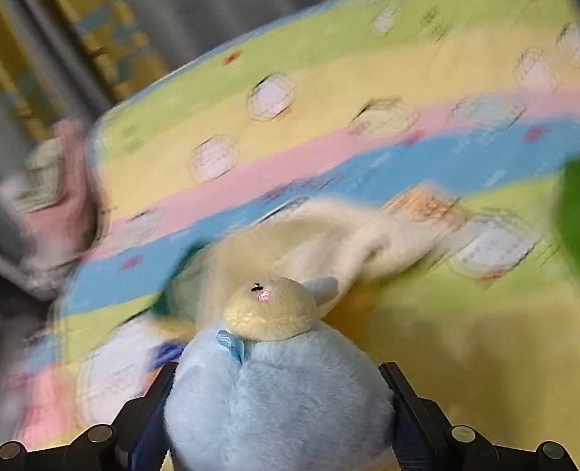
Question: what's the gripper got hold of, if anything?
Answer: a light blue plush toy

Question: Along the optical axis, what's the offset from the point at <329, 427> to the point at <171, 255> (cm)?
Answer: ~34.9cm

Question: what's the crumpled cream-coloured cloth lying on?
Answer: it's lying on a colourful striped fabric.

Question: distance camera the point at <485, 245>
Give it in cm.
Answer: ~23.8cm

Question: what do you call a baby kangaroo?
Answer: a baby kangaroo is called a joey.

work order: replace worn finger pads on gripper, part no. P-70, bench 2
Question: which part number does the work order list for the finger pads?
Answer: the part number is P-70.

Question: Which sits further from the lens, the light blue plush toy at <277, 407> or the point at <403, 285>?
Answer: the point at <403, 285>

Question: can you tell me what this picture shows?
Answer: a gripper has a light blue plush toy with a cream head in front of a blurry, colourful striped fabric with a cream cloth and a few other things on it.

